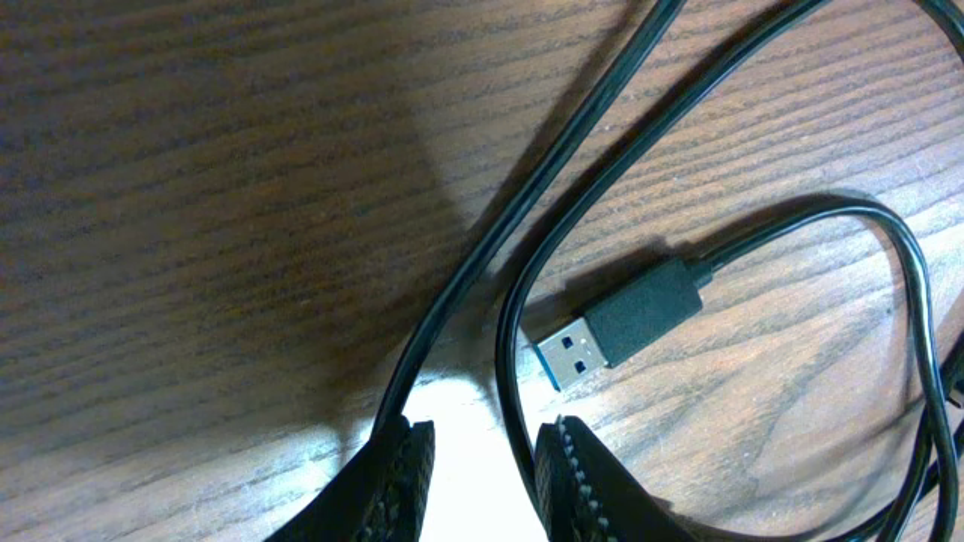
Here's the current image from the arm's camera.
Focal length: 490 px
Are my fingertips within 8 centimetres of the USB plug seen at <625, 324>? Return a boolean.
True

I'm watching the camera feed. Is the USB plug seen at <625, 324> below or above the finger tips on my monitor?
Above

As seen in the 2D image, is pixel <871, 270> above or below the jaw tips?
Above

